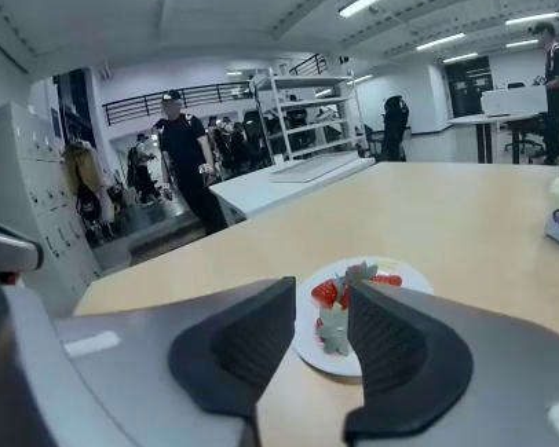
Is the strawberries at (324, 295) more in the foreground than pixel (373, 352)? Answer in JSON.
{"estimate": false}
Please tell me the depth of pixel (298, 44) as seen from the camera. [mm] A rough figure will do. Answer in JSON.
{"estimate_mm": 3007}
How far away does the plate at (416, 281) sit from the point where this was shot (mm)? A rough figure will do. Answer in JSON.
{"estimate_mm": 190}
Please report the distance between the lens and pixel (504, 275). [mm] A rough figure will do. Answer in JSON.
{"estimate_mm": 145}
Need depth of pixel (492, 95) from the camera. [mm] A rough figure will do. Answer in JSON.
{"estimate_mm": 1042}
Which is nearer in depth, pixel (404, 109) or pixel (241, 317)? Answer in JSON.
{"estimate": "pixel (241, 317)"}
